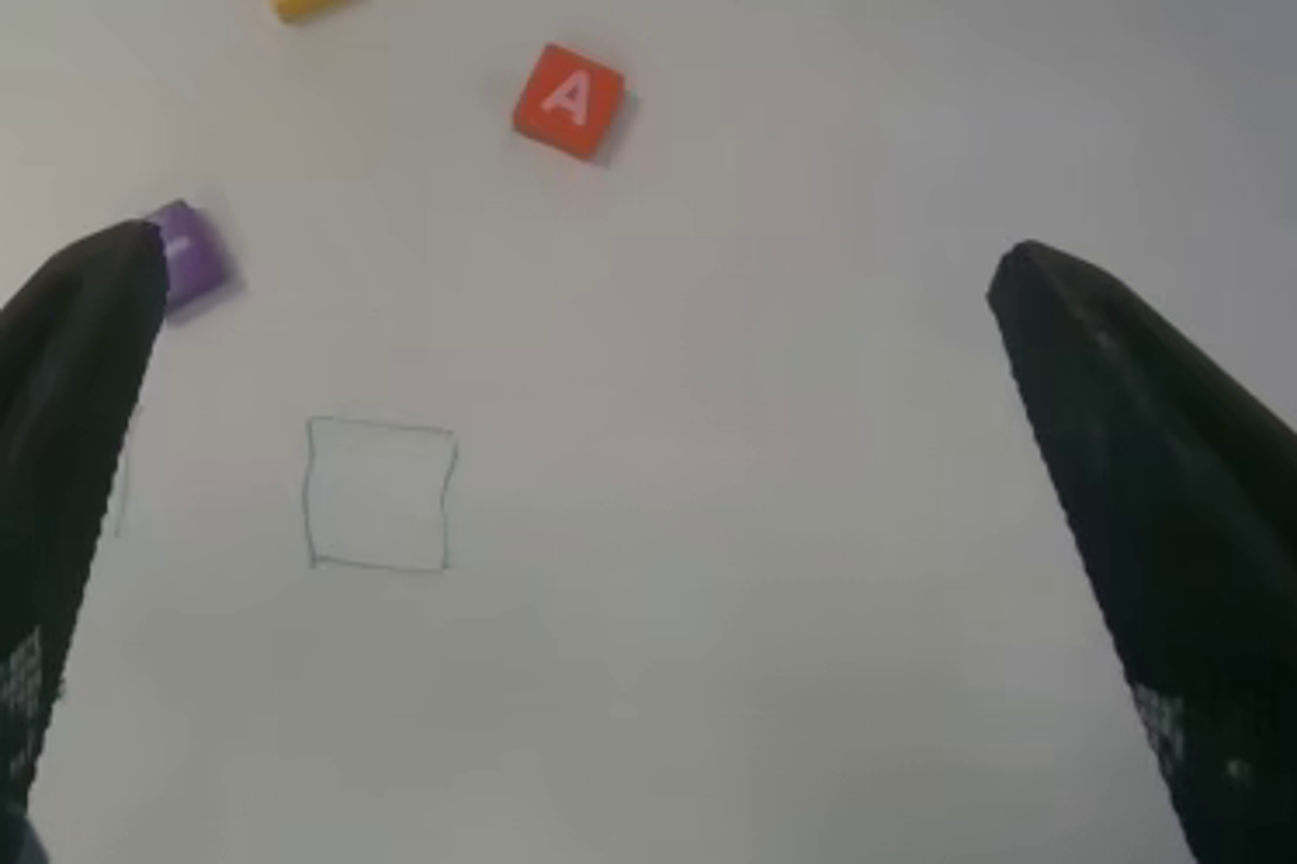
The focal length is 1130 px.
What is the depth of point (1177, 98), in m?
0.402
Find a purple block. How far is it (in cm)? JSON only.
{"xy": [195, 258], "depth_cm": 38.0}
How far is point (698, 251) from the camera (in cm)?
39.4
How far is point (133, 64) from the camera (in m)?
0.408
